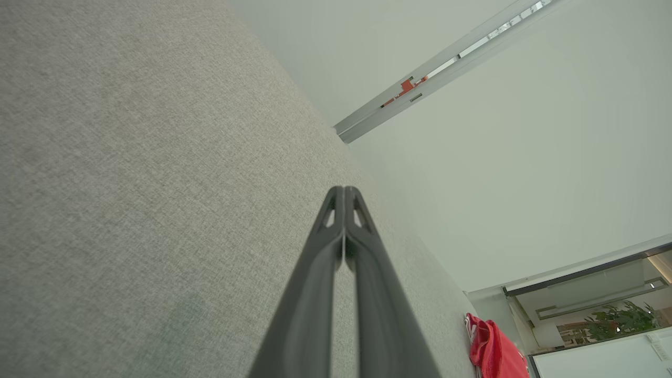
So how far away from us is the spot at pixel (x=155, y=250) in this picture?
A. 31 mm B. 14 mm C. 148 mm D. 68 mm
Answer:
C
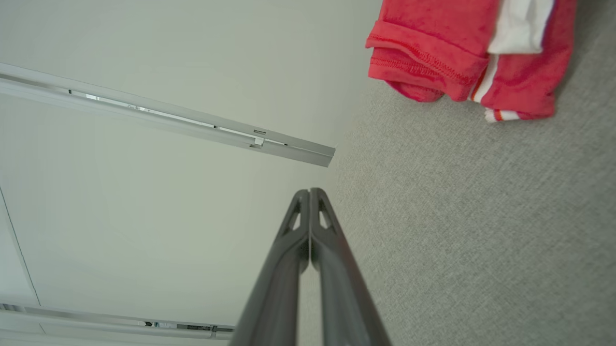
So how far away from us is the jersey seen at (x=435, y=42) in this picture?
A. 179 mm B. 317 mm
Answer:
A
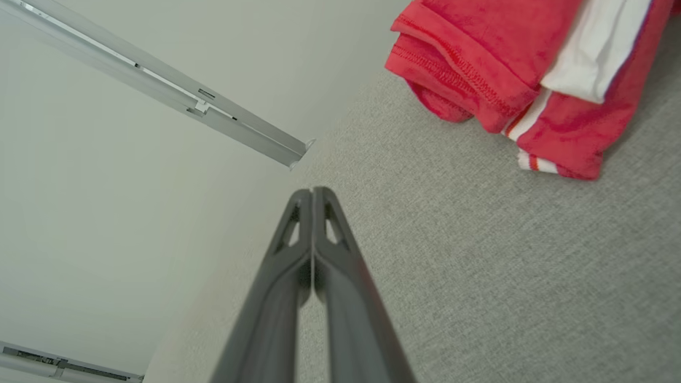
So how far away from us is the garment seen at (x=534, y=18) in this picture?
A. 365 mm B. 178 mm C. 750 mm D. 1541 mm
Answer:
B
